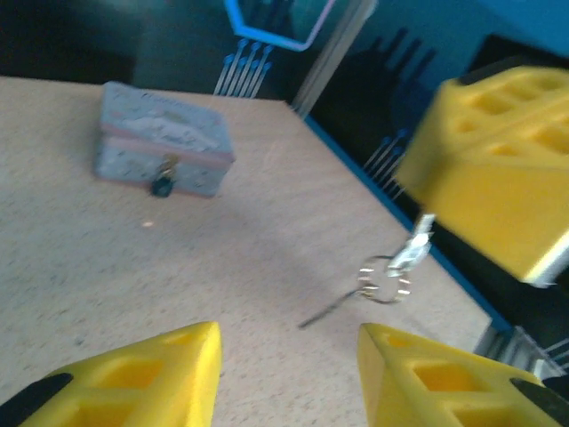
Looking down the gripper's axis, how far ahead of the tips is the padlock located at [163, 185]?
361 millimetres.
For the next grasp on the padlock located at [163, 185], shift left or shift right?
Left.
